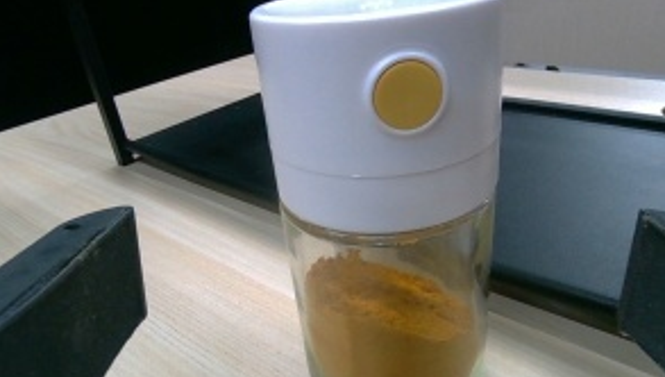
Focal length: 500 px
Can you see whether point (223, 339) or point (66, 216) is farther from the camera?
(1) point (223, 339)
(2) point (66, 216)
2
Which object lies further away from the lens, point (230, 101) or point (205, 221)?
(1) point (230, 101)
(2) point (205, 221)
1
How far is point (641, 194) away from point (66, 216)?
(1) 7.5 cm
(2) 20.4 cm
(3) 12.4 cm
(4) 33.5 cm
4
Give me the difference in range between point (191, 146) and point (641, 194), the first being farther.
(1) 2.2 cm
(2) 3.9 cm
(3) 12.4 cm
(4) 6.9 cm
3
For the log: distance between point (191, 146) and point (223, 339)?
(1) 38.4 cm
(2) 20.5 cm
2
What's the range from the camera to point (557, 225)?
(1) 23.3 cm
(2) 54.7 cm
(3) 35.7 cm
1
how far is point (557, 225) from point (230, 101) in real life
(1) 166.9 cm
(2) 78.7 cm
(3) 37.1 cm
3
